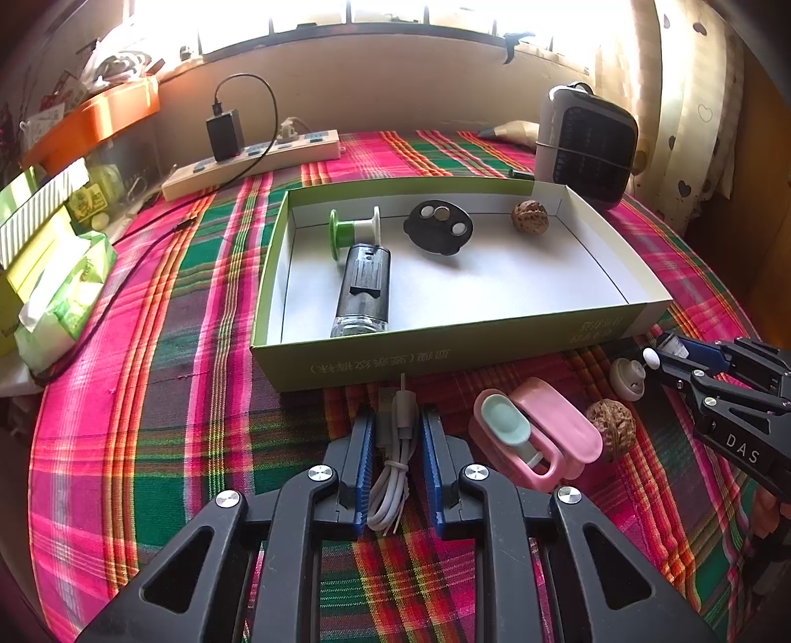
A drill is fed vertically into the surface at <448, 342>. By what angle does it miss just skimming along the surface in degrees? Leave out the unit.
1
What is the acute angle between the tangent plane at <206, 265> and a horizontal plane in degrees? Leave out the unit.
0
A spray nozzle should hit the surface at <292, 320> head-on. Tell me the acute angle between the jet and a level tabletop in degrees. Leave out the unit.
87
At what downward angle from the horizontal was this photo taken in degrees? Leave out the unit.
49
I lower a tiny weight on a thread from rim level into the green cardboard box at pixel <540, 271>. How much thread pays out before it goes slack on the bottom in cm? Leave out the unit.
3.3
